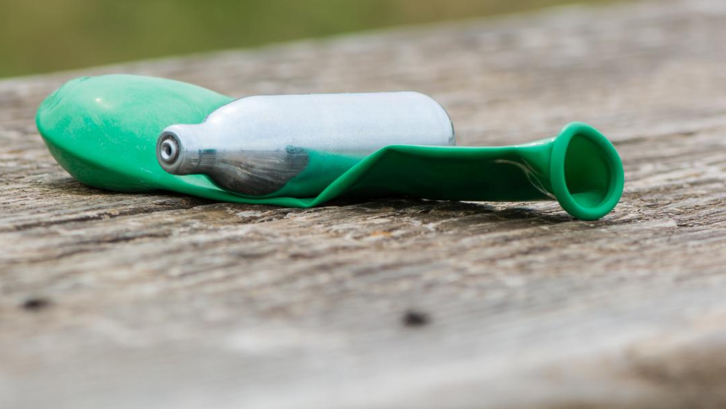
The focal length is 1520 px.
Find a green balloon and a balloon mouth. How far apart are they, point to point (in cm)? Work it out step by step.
Green balloon: pixel (432, 172), depth ≈ 30.9 cm
Balloon mouth: pixel (586, 172), depth ≈ 31.0 cm
Difference in the image plane ≈ 3.1 cm
Depth difference = 31.0 - 30.9 = 0.1 cm
Distance = √(difference in the image plane² + depth difference²) = √(3.1² + 0.1²) = 3.1 cm
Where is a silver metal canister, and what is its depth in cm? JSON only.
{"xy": [297, 138], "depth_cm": 31.4}
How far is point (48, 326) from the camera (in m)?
0.240
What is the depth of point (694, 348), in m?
0.235
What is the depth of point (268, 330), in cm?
24.1
